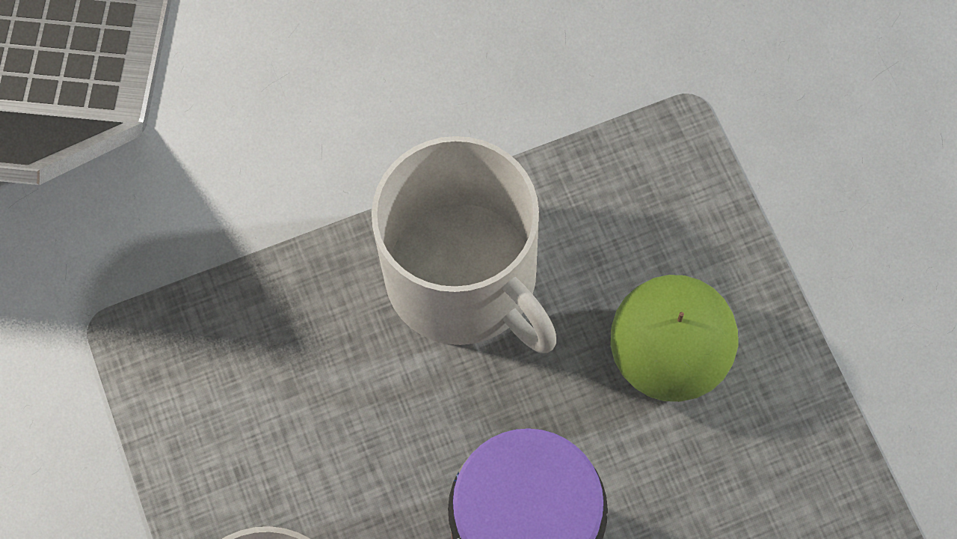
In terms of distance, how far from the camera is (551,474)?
77.7 centimetres

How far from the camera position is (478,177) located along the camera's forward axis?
36.30 inches

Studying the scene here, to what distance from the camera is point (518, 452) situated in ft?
2.563

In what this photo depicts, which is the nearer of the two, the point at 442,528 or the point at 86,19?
the point at 442,528

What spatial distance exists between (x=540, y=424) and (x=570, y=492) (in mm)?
149

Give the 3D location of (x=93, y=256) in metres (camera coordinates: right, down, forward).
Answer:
(-0.230, -0.008, 0.964)

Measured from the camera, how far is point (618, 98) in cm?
99.3

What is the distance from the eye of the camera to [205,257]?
3.157ft

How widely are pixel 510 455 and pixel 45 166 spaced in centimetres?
27.4

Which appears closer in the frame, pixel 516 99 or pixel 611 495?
pixel 611 495

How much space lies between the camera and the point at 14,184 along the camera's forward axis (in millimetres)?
981

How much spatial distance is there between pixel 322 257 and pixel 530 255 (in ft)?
0.488

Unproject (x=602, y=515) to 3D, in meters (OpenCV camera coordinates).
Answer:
(0.059, 0.118, 0.772)

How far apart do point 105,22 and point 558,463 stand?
0.430 metres

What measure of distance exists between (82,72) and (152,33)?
50mm

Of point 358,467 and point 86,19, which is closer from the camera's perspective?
point 358,467

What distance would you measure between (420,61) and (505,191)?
0.129 meters

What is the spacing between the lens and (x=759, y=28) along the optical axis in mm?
1008

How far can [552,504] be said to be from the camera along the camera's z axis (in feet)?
2.534

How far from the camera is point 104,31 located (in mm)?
1001

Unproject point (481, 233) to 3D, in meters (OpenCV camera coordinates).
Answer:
(0.002, -0.021, 0.958)
